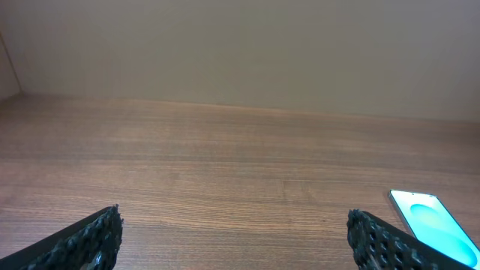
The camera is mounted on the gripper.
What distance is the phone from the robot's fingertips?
Approximately 0.351 meters.
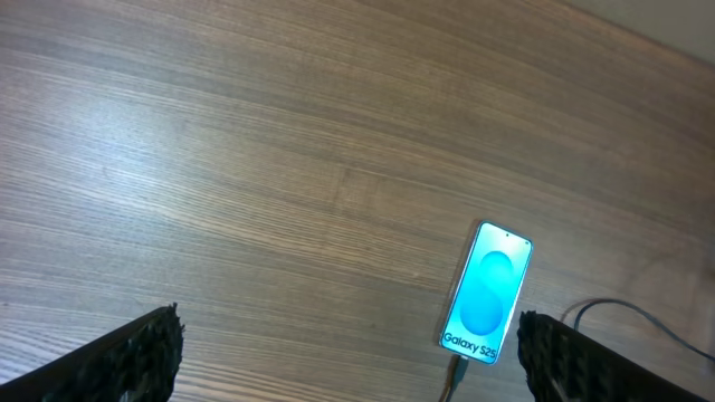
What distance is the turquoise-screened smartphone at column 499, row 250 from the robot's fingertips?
Approximately 0.350 meters.
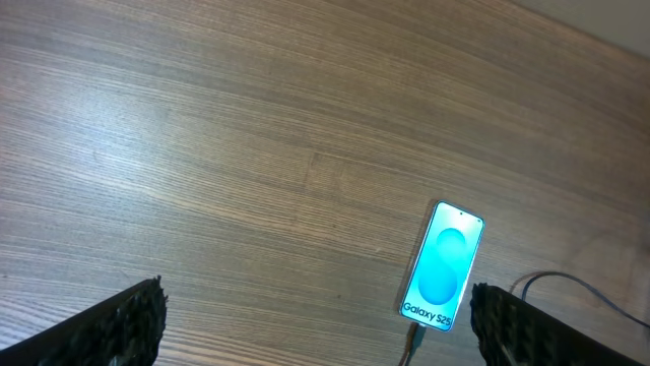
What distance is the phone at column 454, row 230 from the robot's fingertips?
Approximately 0.350 meters.
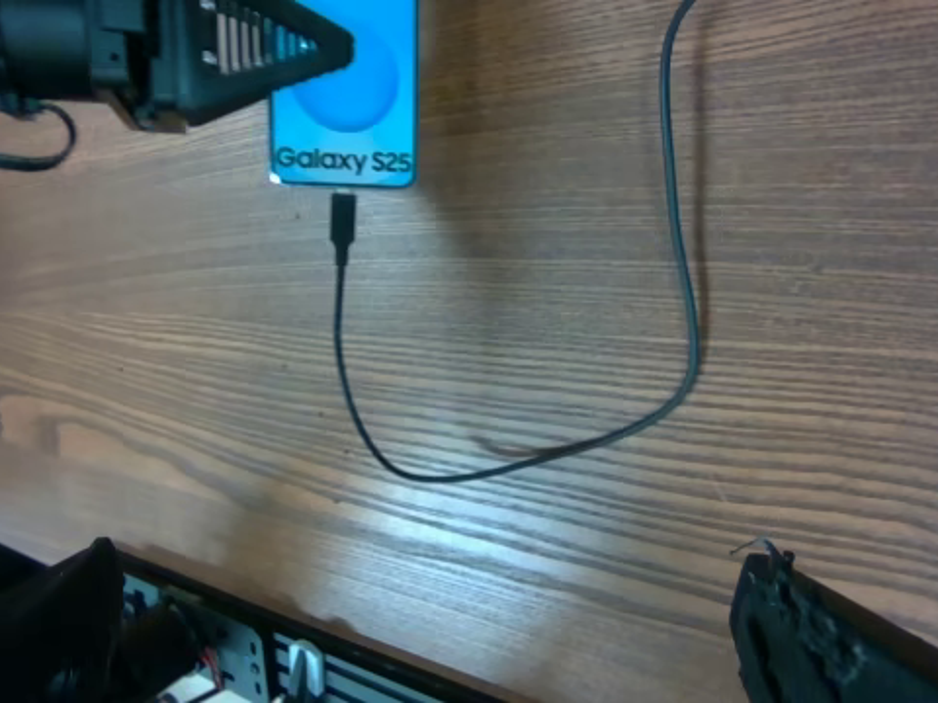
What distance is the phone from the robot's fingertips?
Approximately 0.247 meters.
